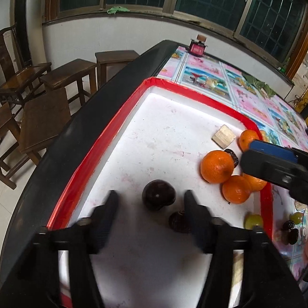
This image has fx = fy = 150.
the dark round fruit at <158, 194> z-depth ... 11 centimetres
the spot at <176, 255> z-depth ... 11 centimetres
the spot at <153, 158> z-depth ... 16 centimetres
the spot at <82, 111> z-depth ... 18 centimetres
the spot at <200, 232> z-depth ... 7 centimetres
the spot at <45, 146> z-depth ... 47 centimetres
